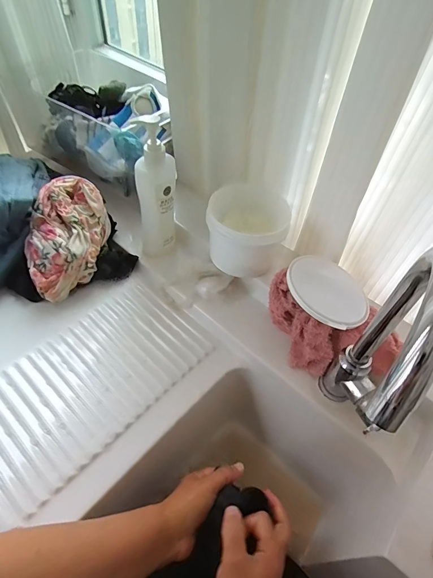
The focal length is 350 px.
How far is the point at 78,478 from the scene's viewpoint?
403 mm

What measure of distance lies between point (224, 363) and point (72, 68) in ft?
2.351

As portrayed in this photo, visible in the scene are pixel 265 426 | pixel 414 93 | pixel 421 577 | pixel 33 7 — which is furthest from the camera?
pixel 33 7

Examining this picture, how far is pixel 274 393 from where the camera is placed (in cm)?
52.3

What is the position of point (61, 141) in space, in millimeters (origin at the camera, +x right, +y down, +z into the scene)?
(-292, -278, 651)

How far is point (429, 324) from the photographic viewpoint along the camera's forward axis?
8.03 inches

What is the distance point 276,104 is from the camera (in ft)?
1.460

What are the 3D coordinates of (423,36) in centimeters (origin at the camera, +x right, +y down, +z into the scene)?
(18.6, -22.7, 31.2)

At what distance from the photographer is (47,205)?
0.541 meters

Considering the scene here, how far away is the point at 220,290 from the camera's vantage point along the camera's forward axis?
1.778 ft

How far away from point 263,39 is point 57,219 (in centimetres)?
38.6

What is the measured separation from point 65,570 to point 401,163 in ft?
1.886

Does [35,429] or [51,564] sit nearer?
[51,564]

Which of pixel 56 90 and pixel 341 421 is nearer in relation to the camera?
pixel 341 421

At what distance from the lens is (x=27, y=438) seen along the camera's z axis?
0.428 meters

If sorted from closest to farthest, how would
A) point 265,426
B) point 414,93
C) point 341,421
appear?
point 414,93, point 341,421, point 265,426

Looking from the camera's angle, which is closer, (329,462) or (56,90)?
(329,462)

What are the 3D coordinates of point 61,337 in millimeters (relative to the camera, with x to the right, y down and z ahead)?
(-226, 72, 507)

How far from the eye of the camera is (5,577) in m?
0.274

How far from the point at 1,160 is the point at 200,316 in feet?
1.640

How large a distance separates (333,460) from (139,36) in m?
1.067

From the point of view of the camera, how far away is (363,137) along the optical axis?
396 mm

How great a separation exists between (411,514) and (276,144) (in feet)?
1.542
